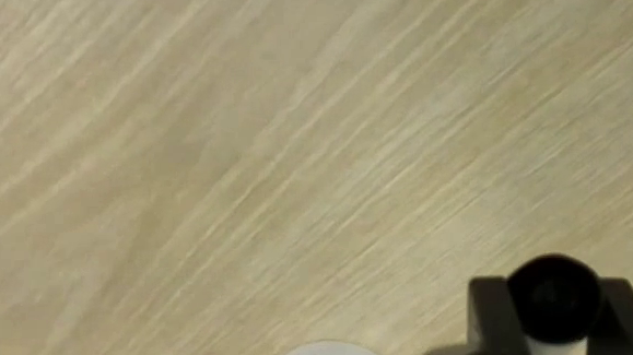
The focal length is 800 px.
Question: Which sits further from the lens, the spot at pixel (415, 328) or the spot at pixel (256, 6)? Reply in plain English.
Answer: Farther: the spot at pixel (415, 328)

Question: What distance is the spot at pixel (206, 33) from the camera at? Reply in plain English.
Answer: That's 30.7 cm.

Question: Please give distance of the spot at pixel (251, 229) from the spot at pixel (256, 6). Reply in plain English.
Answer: 9.4 cm

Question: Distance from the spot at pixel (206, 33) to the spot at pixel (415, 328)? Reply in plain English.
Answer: Around 15.4 cm.

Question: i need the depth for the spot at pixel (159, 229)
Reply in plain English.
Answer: Around 35.0 cm.

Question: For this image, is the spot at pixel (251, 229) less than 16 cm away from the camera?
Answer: no

